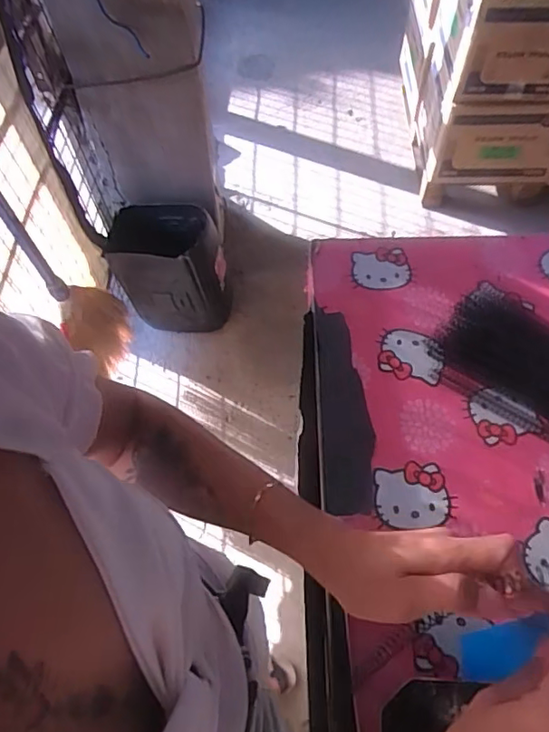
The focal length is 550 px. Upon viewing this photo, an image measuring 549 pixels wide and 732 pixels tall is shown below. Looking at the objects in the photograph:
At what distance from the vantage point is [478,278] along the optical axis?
740 mm

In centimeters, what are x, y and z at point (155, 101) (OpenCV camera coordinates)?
(-29.1, -64.8, 133.7)

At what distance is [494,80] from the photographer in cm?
163.5

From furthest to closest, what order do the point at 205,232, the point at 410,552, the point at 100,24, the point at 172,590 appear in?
the point at 205,232, the point at 100,24, the point at 410,552, the point at 172,590

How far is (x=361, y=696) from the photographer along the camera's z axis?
19.62 inches

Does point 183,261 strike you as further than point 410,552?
Yes

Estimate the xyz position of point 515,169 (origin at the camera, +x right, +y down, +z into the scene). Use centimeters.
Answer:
(84.4, -68.8, 191.7)

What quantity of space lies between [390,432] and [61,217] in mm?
989

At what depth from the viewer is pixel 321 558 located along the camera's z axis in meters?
0.368

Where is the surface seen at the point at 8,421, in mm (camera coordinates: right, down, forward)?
(-127, 27, 261)

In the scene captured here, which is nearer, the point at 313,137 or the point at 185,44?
the point at 185,44

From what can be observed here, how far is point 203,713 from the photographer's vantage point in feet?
0.919

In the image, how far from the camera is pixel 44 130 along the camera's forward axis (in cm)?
119.8

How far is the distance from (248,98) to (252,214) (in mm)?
714

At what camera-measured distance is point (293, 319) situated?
1769 millimetres

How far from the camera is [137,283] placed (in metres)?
1.593

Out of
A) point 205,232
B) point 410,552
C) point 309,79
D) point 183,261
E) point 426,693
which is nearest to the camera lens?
point 410,552

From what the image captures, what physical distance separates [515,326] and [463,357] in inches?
3.37

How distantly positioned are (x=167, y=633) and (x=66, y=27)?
1.347 metres

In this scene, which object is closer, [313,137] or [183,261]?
[183,261]

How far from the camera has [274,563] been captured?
54.74 inches

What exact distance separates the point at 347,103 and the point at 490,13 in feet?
3.045

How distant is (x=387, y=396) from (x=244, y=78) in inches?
91.62
